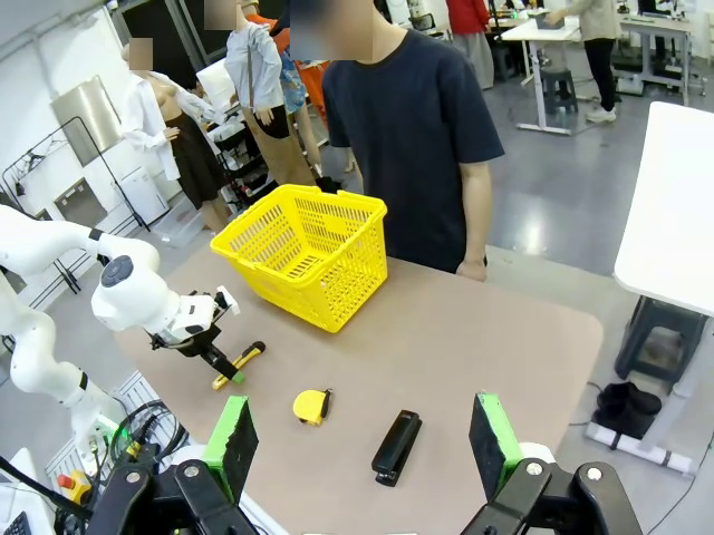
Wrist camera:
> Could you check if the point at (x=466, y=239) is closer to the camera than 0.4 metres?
nope
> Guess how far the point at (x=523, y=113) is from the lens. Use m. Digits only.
3.17
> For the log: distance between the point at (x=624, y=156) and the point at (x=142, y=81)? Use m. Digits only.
3.21
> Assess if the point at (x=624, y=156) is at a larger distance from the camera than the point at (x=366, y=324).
yep
